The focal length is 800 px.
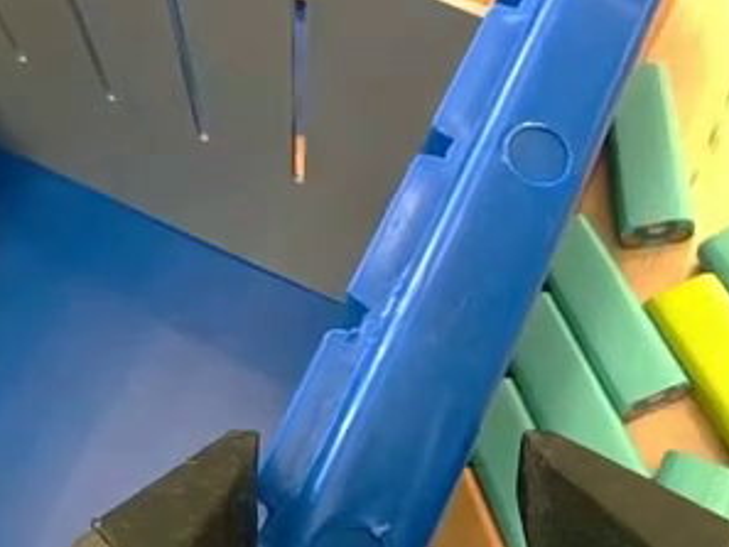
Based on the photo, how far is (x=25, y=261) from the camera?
0.279m

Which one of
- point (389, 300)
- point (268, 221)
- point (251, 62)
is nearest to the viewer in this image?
point (389, 300)

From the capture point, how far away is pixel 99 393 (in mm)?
262

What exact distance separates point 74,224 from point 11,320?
1.62 inches

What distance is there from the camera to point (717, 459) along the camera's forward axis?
0.828ft

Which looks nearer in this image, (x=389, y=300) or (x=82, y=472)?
(x=389, y=300)

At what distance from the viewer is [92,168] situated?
273 millimetres

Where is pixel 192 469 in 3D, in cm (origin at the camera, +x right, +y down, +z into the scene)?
(-1.9, 2.2, 8.7)

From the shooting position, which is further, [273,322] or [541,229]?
[273,322]

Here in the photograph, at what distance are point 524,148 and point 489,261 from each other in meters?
0.018

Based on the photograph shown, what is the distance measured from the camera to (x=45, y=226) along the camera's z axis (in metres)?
0.284

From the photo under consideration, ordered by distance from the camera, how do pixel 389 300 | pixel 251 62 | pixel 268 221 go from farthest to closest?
pixel 268 221
pixel 251 62
pixel 389 300

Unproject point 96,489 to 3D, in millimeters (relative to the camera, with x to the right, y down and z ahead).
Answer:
(-89, 72, 254)

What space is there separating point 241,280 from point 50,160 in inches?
3.36

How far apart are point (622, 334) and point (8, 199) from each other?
0.223 m

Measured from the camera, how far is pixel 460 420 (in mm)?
100

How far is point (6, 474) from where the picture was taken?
255mm

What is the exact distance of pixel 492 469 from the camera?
255mm

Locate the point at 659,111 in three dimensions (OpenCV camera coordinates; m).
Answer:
(0.106, -0.058, 0.300)

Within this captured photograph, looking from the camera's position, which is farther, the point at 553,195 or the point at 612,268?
the point at 612,268

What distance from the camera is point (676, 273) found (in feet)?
0.931

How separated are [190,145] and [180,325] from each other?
6.9cm
